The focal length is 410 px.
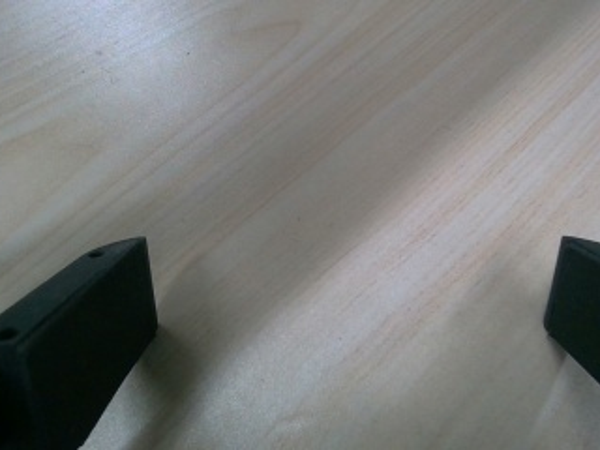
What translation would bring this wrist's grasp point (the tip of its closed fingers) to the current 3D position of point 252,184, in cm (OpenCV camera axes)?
(-2.6, -1.9, 0.2)

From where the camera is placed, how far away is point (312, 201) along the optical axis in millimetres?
113

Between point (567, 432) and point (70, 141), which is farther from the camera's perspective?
point (70, 141)

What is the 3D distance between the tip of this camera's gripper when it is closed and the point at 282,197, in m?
0.02

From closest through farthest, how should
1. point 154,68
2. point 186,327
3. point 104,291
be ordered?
point 104,291
point 186,327
point 154,68

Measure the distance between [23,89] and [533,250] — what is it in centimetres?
16.3

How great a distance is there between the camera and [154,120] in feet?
0.42

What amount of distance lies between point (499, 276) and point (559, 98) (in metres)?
0.07

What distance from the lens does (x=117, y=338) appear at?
74 millimetres

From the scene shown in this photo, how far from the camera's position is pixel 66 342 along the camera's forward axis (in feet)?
0.20

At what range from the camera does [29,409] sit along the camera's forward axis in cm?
5.5

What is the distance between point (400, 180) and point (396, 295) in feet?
0.11

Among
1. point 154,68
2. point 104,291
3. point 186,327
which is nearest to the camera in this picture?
point 104,291

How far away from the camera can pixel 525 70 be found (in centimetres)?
13.5

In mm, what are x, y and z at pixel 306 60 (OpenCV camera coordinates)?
(2, -56, 139)

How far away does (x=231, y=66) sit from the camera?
13.8cm

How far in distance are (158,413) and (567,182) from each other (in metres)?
0.12

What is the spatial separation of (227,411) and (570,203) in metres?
0.10

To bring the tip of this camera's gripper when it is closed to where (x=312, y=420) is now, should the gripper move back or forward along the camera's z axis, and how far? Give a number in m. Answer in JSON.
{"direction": "back", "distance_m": 0.025}

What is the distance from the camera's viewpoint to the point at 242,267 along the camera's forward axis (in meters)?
0.10

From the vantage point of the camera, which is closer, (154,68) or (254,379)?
(254,379)

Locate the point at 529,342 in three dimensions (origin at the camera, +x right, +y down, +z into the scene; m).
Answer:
(0.055, 0.028, 0.095)

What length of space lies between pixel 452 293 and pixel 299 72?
0.09 meters

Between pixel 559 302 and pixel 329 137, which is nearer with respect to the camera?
pixel 559 302

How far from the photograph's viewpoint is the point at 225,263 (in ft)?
0.34

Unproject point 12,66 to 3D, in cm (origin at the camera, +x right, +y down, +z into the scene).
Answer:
(-9.8, -5.4, 14.0)

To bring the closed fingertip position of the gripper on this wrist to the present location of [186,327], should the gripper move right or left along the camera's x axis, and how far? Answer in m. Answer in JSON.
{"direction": "left", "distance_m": 0.039}
